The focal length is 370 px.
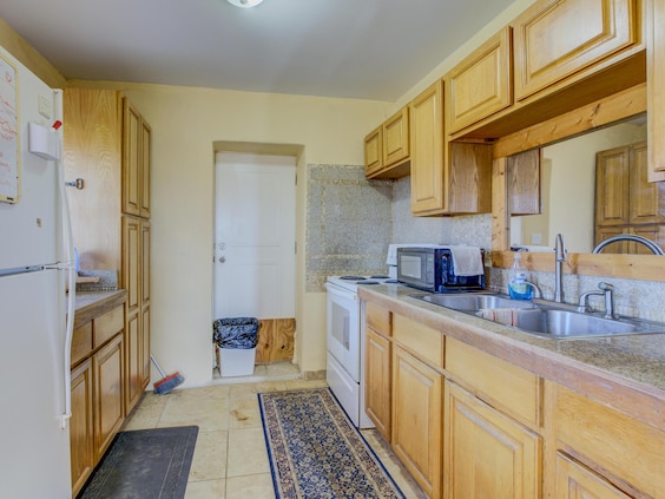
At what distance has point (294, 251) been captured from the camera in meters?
3.61

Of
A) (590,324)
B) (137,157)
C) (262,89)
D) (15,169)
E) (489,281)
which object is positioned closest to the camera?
(15,169)

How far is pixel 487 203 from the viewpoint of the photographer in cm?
214

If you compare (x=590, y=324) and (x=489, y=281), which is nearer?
(x=590, y=324)

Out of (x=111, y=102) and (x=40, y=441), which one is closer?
(x=40, y=441)

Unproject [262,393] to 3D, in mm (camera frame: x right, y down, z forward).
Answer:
(-552, 1124, 2911)

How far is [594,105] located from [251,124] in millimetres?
2382

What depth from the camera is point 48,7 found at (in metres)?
1.93

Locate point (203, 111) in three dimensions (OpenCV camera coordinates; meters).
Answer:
(-1.06, -1.13, 3.03)

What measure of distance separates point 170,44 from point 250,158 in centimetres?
125

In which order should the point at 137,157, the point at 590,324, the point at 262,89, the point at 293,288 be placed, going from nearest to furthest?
the point at 590,324
the point at 137,157
the point at 262,89
the point at 293,288

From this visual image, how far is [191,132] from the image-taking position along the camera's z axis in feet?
9.86

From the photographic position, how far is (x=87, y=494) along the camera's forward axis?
5.56 feet

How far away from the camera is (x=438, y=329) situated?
4.90 feet

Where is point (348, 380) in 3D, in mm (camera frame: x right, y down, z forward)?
(105, 895, 2565)

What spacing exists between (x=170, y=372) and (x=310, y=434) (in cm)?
138

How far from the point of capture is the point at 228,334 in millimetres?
3154

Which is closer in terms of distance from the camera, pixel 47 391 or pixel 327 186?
pixel 47 391

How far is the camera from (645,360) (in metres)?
0.89

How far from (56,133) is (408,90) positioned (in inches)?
102

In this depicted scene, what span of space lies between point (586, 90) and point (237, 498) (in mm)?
2228

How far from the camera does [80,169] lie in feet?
7.30

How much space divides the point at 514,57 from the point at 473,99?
0.28m
